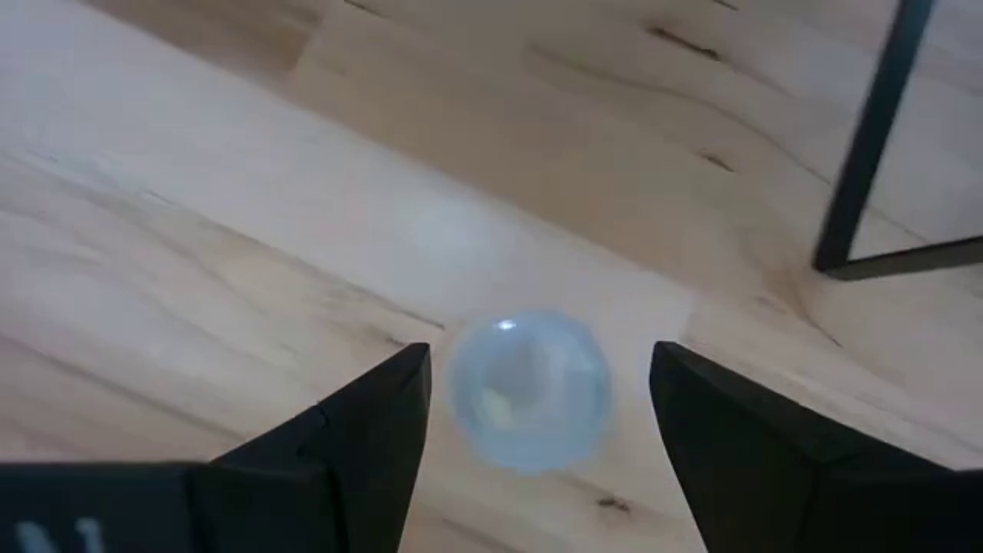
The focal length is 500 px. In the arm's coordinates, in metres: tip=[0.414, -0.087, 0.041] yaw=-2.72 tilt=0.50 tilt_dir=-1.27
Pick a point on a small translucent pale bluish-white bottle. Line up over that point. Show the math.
Small translucent pale bluish-white bottle: pixel (530, 383)
Spot straight below the gripper: (519, 358)
Offset right in the image ≈ 0.003 m
Offset up in the image ≈ -0.008 m
Image right, in the arm's axes = (cos(yaw), sin(yaw)) = (cos(-2.72), sin(-2.72)) = (-0.912, -0.409)
Image up, in the arm's axes = (-sin(yaw), cos(yaw)) = (0.409, -0.912)
Move = offset right * image right + offset up * image up = 0.003 * (-0.912, -0.409) + (-0.008) * (0.409, -0.912) = (-0.006, 0.006) m
Goal = tip + move = (0.414, -0.087) + (-0.006, 0.006) = (0.408, -0.081) m
Distance to move = sqrt((-0.006)^2 + 0.006^2) = 0.008 m
Lined up before the move (within 0.02 m)? 0.008 < 0.02, so yes
